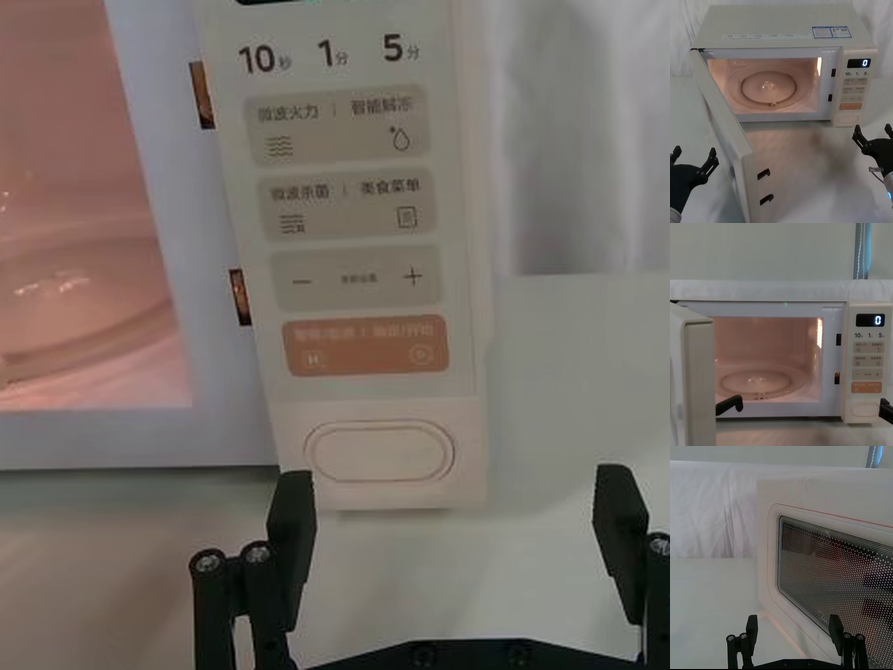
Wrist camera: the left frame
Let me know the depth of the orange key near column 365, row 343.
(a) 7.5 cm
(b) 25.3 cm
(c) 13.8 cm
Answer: b
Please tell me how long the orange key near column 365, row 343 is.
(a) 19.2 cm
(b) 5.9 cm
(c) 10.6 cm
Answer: b
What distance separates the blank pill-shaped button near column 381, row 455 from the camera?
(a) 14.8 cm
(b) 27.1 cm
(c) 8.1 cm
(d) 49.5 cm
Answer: b
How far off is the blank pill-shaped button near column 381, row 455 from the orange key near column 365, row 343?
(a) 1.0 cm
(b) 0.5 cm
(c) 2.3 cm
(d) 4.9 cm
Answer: d
